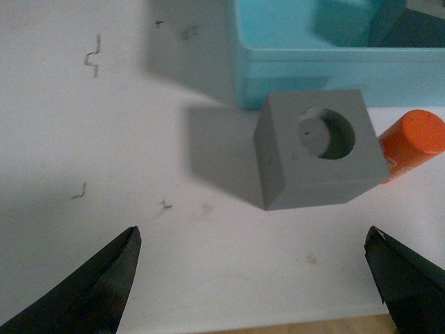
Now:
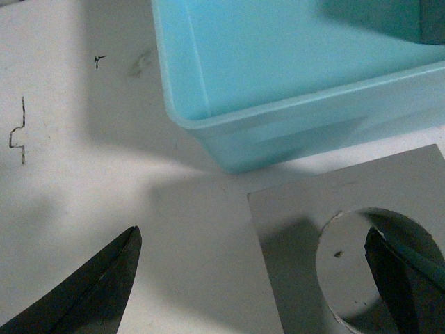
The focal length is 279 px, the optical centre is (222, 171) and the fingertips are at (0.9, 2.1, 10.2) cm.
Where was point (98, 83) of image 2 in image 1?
[157, 38]
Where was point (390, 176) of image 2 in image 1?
[336, 97]
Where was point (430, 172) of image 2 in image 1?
[354, 99]
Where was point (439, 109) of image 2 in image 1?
[369, 86]
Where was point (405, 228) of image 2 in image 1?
[339, 125]
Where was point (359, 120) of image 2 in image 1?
[326, 78]
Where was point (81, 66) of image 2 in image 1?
[145, 24]
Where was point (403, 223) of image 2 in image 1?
[338, 121]
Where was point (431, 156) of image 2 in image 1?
[356, 93]
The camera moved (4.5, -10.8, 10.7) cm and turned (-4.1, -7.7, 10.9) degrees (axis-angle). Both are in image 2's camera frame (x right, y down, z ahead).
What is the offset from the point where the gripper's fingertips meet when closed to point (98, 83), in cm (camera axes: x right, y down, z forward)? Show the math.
In image 1: (157, 38)
Lens distortion: small
Corrected for the turn = (157, 38) rotated by (4.1, 7.7, -10.9) degrees = (168, 28)
Disparity in x = 168 − 98 = 70 px
Pixels from centre = 168 − 222 = -54 px
Depth = (focal length × move right − pixels from centre × move ahead) / disparity = (279 × 4.5 − (-54) × 10.7) / 70 = (1255.5 − (-577.8)) / 70 = 1833.3 / 70 = 26.2 cm
Right of the camera = (x − centre x) × depth / focal length = (98 − 222) × 26.2 / 279 = -11.6 cm
Down from the camera = (y − centre y) × depth / focal length = (83 − 171) × 26.2 / 279 = -8.3 cm
From the fingertips = (right, down, depth) − fingertips = (-11.6, -8.3, 26.2) − (0.9, 2.1, 10.2) = (-12.5, -10.4, 16.0) cm
Between the fingers? no
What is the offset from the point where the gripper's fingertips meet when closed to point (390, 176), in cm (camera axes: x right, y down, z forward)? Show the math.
In image 1: (336, 97)
Lens distortion: small
Corrected for the turn = (336, 97) rotated by (4.1, 7.7, -10.9) degrees = (366, 44)
Disparity in y = 44 − 176 = -132 px
Pixels from centre = 44 − 171 = -127 px
Depth = (focal length × move down − pixels from centre × move ahead) / disparity = (279 × (-10.8) − (-127) × 10.7) / (-132) = (-3013.2 − (-1358.9)) / (-132) = -1654.3 / (-132) = 12.5 cm
Right of the camera = (x − centre x) × depth / focal length = (390 − 222) × 12.5 / 279 = 7.5 cm
Down from the camera = (y − centre y) × depth / focal length = (176 − 171) × 12.5 / 279 = 0.2 cm
From the fingertips = (right, down, depth) − fingertips = (7.5, 0.2, 12.5) − (0.9, 2.1, 10.2) = (6.6, -1.9, 2.3) cm
Between the fingers? no
